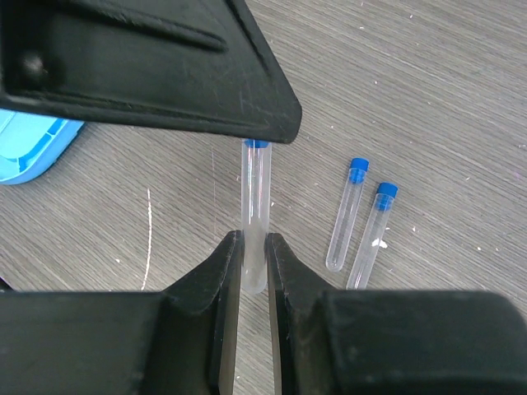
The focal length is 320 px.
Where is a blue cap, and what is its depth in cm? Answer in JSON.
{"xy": [387, 189], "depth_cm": 22.9}
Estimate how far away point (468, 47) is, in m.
0.260
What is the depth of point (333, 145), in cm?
25.3
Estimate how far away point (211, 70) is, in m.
0.089
